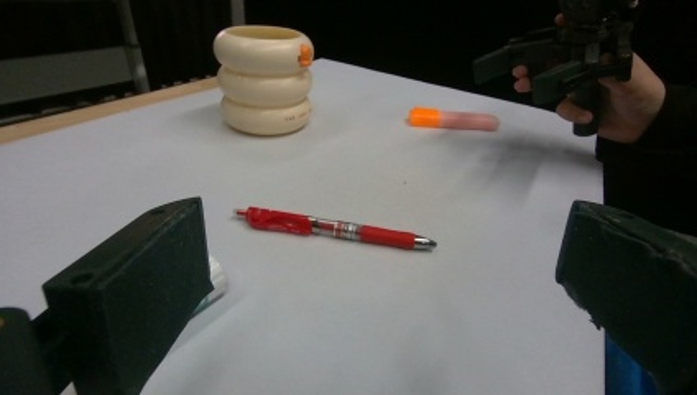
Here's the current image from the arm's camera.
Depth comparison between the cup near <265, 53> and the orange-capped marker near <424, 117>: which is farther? The orange-capped marker.
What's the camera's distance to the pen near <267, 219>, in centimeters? About 26.2 cm.
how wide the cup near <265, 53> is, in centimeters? About 9.8 cm.
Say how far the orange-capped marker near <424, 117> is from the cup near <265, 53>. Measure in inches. About 8.3 in.
